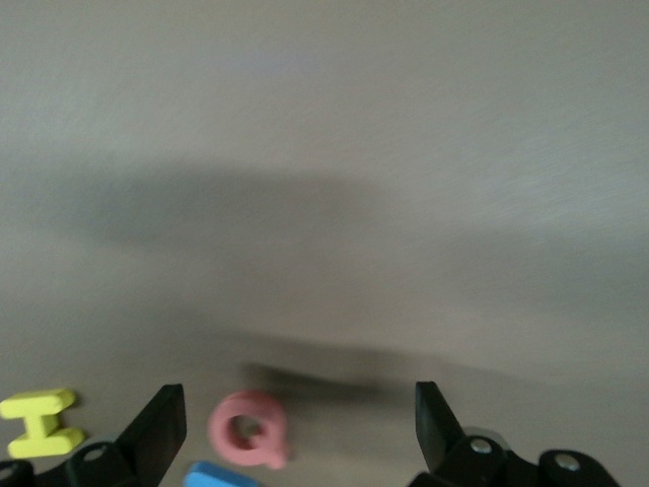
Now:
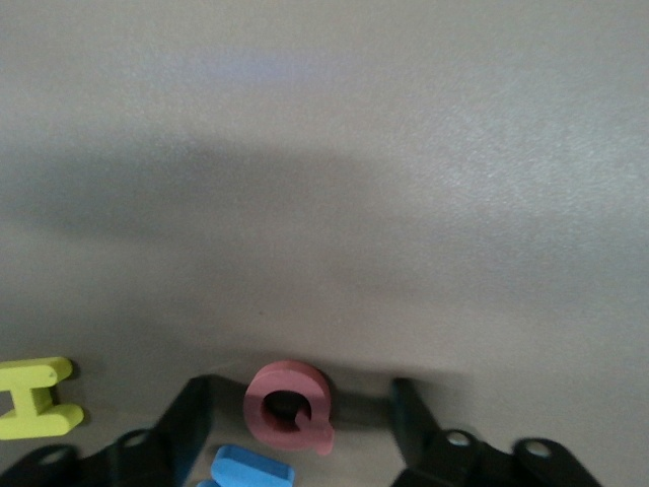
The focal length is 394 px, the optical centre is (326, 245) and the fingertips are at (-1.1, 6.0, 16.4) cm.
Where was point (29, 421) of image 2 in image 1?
[38, 442]
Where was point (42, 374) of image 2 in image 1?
[49, 403]
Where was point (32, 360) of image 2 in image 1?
[43, 391]
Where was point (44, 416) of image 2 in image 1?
[50, 438]
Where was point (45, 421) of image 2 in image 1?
[51, 442]
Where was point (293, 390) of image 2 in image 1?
[251, 415]
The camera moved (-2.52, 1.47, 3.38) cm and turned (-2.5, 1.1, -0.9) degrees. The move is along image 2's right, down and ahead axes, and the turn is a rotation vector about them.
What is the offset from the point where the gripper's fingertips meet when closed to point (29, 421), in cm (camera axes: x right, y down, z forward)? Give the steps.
Same point in image 1: (38, 442)
Lens distortion: small
With the camera's turn undone = (38, 442) rotated by (2.5, -1.1, 0.9) degrees = (29, 419)
Parallax in y = 419 - 421 = -2 px, too small to triangulate
Depth by eye: about 14.9 cm
Right of the camera: about -11.4 cm
Down from the camera: about 6.8 cm
From the fingertips = (right, down, depth) - fingertips = (-11.4, 6.8, 14.9) - (-1.1, 6.0, 16.4) = (-10.3, 0.8, -1.5) cm
If I closed now, would that point be between the fingertips? no
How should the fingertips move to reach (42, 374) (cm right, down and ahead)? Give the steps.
Same point in image 1: (49, 403)
Lens distortion: small
With the camera's turn undone = (49, 403) rotated by (2.5, -1.1, 0.9) degrees = (40, 381)
Parallax in y = 381 - 374 = 7 px, too small to triangulate
Depth by eye: about 14.6 cm
Right of the camera: about -10.7 cm
Down from the camera: about 4.9 cm
From the fingertips = (right, down, depth) - fingertips = (-10.7, 4.9, 14.6) - (-1.1, 6.0, 16.4) = (-9.6, -1.1, -1.8) cm
If I closed now, would that point be between the fingertips? no
